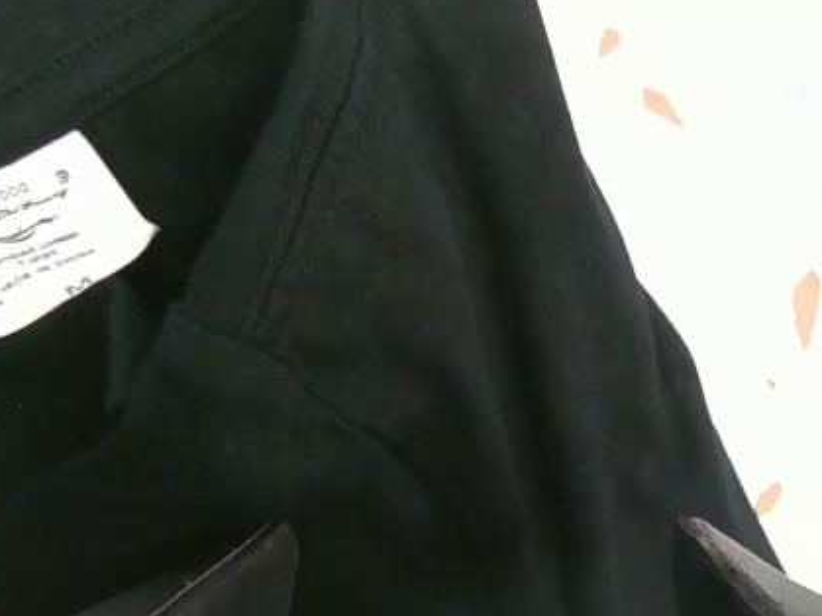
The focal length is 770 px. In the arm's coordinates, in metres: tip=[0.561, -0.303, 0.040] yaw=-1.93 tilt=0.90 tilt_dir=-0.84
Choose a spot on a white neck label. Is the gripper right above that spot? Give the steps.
White neck label: pixel (28, 232)
Going straight down, the gripper lands at: (450, 518)
Error right in the picture ≈ -0.073 m
Error up in the picture ≈ 0.054 m
Picture right, in the arm's axes = (cos(yaw), sin(yaw)) = (cos(-1.93), sin(-1.93)) = (-0.352, -0.936)
Picture up, in the arm's axes = (-sin(yaw), cos(yaw)) = (0.936, -0.352)
Move = error right × picture right + error up × picture up = -0.073 × (-0.352, -0.936) + 0.054 × (0.936, -0.352) = (0.076, 0.049) m
Goal = tip + move = (0.561, -0.303) + (0.076, 0.049) = (0.637, -0.254) m
Distance to move = √(0.076² + 0.049²) = 0.090 m
Lined up (within 0.02 m)? 0.090 ≥ 0.02, so no
